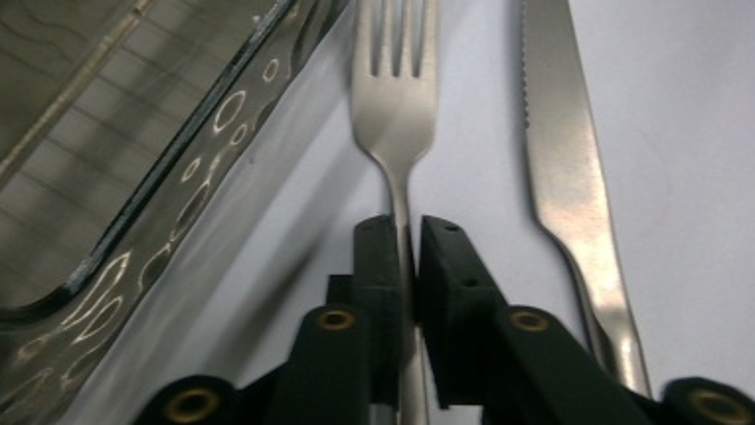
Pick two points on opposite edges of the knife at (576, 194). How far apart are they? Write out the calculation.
True span ~ 2.1 cm
Endpoints: (533, 204), (603, 189)
Apparent span = sqrt((603 - 533)**2 + (204 - 189)**2) = 72 px
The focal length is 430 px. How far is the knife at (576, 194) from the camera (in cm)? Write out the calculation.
Distance from the camera = focal length * true span / apparent span = 430 * 2.1 / 72 = 12.5 cm
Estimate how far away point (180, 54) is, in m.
0.118
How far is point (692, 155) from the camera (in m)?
0.127
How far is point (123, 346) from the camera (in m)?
0.103
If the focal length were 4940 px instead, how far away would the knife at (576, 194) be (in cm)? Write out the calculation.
Distance from the camera = focal length * true span / apparent span = 4940 * 2.1 / 72 = 144.1 cm
